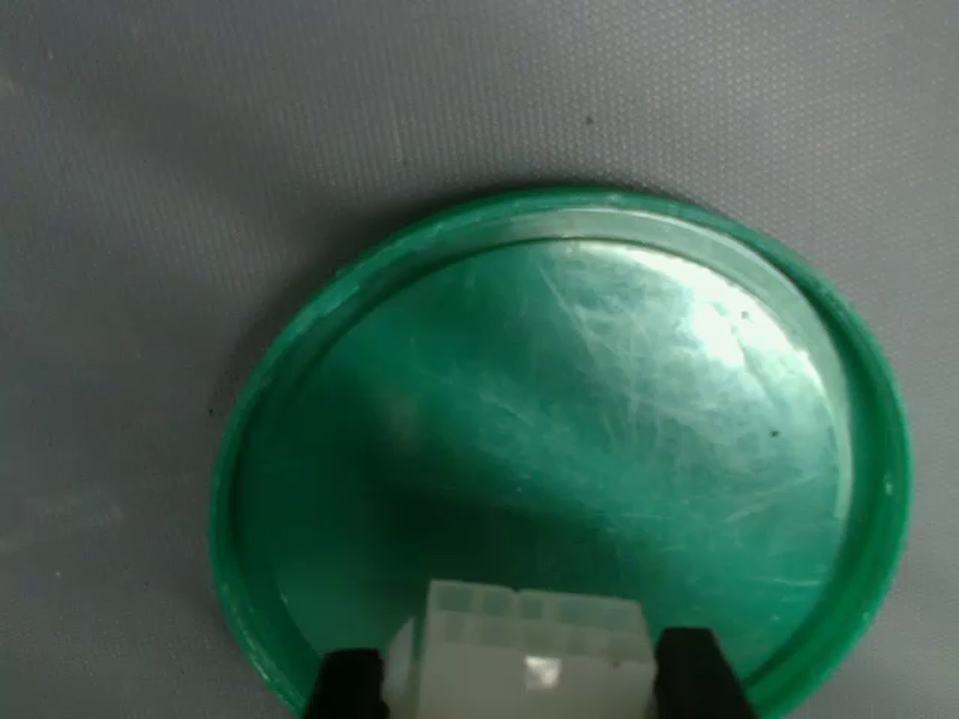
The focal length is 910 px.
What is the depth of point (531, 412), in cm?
13.7
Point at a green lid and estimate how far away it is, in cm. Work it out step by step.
Location: (553, 450)
Opposite edges: (222, 447), (910, 458)
Apparent span = sqrt((910 - 222)**2 + (458 - 447)**2) = 688 px
Actual span ~ 10.4 cm
Distance from the camera = focal length * actual span / apparent span = 910 * 10.4 / 688 = 13.8 cm
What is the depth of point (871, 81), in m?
0.128
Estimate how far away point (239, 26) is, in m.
0.121
